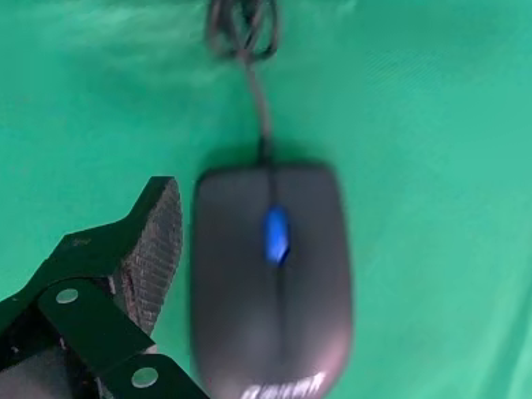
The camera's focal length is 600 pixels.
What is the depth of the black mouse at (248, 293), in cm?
20.4
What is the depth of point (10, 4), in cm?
15.9
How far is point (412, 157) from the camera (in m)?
0.213
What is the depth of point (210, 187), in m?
0.184
